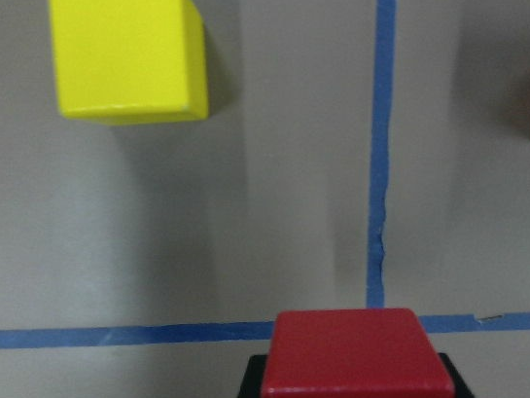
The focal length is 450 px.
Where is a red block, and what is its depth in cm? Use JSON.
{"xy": [358, 379], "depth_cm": 11.5}
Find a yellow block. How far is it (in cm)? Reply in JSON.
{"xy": [128, 44], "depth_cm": 16.9}
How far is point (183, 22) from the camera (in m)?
0.171
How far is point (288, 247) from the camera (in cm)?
23.1
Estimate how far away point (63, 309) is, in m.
0.228
